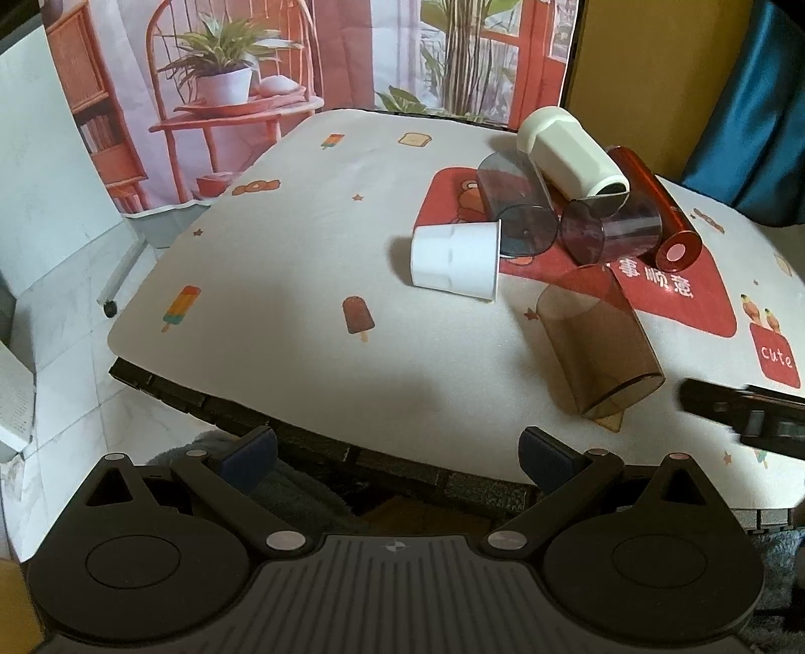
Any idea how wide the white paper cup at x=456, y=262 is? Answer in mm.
around 63 mm
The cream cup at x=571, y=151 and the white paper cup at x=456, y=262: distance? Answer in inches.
around 8.4 in
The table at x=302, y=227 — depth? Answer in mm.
around 340 mm
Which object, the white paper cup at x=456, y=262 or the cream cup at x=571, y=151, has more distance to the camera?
the cream cup
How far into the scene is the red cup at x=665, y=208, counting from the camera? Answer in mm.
around 297 mm
